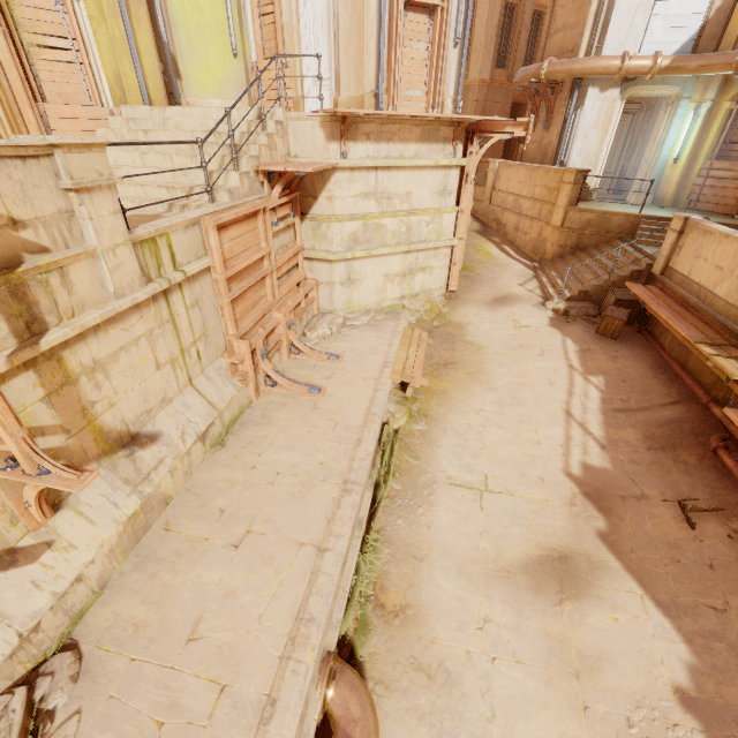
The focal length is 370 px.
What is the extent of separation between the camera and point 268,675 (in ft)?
12.4

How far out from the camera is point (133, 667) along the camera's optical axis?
3814 mm

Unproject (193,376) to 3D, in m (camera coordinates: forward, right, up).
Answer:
(6.31, -3.01, -0.13)

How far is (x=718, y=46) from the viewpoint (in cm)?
1155

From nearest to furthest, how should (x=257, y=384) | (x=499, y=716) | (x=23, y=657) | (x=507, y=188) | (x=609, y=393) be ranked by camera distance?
(x=23, y=657) < (x=499, y=716) < (x=257, y=384) < (x=609, y=393) < (x=507, y=188)

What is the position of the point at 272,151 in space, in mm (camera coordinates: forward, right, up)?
(8133, -2122, 4791)

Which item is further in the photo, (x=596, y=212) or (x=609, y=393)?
(x=596, y=212)

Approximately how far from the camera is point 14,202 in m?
3.45

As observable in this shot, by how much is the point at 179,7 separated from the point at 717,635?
1922cm

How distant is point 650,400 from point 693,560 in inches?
140

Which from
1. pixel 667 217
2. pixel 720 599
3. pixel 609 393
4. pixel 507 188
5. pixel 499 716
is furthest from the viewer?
pixel 507 188

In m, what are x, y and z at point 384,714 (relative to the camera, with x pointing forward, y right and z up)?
(4.56, 0.19, -4.27)

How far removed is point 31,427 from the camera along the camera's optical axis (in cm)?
381

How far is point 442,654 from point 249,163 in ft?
29.3

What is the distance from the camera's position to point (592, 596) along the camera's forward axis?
5488 millimetres

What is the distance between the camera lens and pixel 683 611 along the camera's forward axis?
17.1 ft

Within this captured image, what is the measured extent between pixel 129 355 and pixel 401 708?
18.8 ft

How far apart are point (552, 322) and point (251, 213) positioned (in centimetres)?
860

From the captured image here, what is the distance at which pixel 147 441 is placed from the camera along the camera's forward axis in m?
5.30

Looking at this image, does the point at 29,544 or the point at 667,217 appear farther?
the point at 667,217

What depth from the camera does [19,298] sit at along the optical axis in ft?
11.6

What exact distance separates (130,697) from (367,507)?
3.60 m

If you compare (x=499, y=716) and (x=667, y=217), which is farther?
(x=667, y=217)
